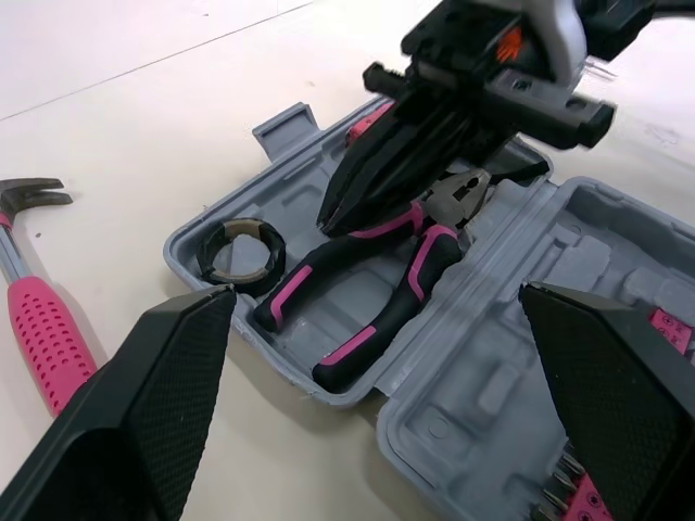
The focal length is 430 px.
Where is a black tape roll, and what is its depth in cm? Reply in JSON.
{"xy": [262, 281], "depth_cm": 20.5}
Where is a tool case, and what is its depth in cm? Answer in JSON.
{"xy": [469, 426], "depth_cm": 16.6}
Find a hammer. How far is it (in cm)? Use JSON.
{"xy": [54, 347], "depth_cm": 17.9}
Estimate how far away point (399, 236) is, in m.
0.220
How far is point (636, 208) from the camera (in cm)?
22.8
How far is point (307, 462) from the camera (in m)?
0.165
